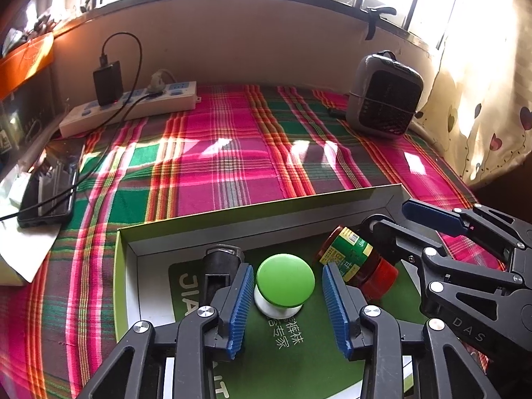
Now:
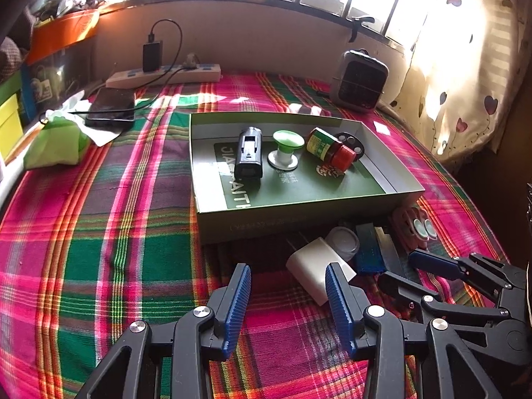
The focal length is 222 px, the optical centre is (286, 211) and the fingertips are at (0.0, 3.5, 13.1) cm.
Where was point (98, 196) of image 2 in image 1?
[51, 352]
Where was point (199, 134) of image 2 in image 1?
[146, 248]
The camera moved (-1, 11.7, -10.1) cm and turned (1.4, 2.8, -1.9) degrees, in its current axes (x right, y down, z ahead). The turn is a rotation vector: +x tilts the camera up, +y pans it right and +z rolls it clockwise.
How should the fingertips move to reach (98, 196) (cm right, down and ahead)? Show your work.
Match in image 1: (51, 352)
Lens distortion: too large to triangulate
Depth ≈ 15.2 cm
Right of the camera ≈ -17.6 cm
Down from the camera ≈ -1.4 cm
From the fingertips = (right, down, depth) - fingertips = (-17.6, -1.4, 15.2) - (0.0, 3.5, 13.1) = (-17.6, -4.9, 2.1) cm
Is that point where the fingertips would close? no
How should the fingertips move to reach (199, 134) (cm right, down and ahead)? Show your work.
Match in image 1: (146, 248)
Lens distortion: too large to triangulate
Depth ≈ 23.1 cm
Right of the camera ≈ -10.0 cm
Down from the camera ≈ -8.9 cm
From the fingertips = (right, down, depth) - fingertips = (-10.0, -8.9, 23.1) - (0.0, 3.5, 13.1) = (-10.0, -12.4, 10.0) cm
Is that point where the fingertips would close? no
